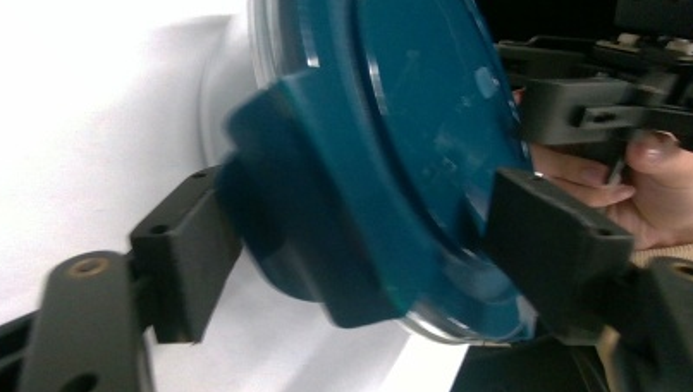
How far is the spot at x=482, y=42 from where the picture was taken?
13.9 cm

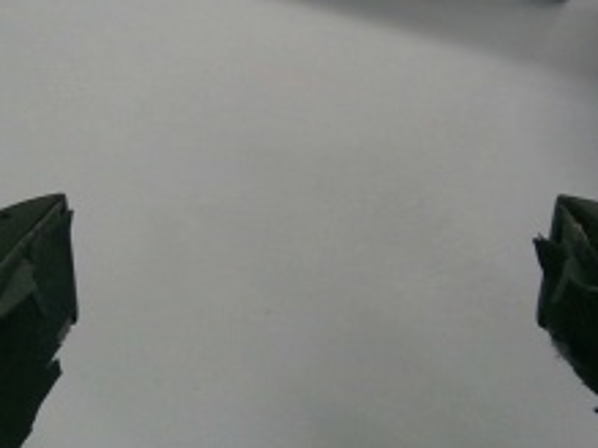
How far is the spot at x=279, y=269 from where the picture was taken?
18.5 cm

